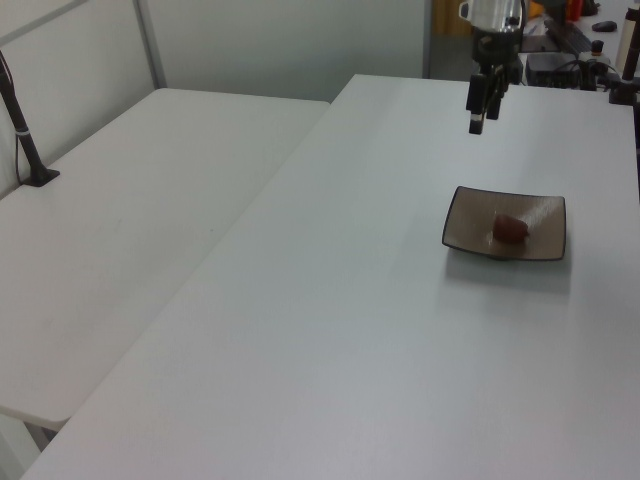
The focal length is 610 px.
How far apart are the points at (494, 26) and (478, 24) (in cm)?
2.8
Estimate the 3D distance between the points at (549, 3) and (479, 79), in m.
0.161
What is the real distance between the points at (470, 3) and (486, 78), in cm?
13.2
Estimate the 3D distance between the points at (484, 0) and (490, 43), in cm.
6.7
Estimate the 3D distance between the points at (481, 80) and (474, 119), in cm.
7.1
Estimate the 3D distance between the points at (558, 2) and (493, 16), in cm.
12.6
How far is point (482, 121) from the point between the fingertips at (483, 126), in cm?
5.6
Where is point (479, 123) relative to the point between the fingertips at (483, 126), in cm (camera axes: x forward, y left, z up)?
-5.5, 2.1, -0.5
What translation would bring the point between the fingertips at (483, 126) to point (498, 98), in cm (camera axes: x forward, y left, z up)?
1.0, -3.0, 5.2
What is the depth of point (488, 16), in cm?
95.0
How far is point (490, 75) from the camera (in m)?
0.993
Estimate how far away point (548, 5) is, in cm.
84.9
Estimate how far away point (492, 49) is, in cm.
97.6
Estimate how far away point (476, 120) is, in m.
1.021
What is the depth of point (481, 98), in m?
0.983
